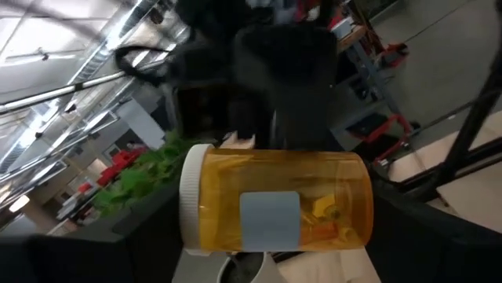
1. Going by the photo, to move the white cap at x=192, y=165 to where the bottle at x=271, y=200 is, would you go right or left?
right
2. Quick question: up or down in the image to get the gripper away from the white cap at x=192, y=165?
down
